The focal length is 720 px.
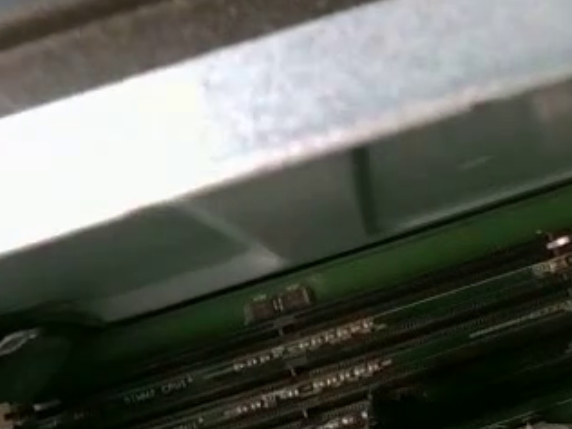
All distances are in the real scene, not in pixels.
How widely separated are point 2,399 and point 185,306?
52 mm

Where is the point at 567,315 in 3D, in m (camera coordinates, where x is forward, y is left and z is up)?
(0.172, -0.070, -0.025)

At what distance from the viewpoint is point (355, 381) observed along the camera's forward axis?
17.9 cm

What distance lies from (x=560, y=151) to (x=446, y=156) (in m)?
0.04

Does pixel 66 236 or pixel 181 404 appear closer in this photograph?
pixel 66 236

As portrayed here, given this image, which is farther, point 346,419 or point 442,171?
point 346,419

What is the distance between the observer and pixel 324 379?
18.0 centimetres

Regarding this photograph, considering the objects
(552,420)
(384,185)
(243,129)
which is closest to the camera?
(243,129)

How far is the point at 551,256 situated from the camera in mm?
175

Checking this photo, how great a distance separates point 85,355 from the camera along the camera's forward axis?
0.628ft

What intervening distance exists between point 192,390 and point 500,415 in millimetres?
77

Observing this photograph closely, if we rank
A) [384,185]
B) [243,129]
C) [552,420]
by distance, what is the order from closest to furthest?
1. [243,129]
2. [384,185]
3. [552,420]

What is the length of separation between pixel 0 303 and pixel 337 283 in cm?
7.8

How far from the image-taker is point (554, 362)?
0.17m

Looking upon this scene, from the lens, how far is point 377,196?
12.0cm

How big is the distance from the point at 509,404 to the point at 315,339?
0.165 ft

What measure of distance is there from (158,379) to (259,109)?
161mm

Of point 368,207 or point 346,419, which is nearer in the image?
point 368,207

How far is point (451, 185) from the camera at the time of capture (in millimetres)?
138

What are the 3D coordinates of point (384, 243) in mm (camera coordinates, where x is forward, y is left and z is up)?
(177, -25, -7)

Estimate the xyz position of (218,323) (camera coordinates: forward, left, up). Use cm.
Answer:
(18.7, 1.7, -2.8)

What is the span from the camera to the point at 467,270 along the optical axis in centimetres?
17.8

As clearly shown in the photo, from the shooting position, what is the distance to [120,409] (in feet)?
0.61
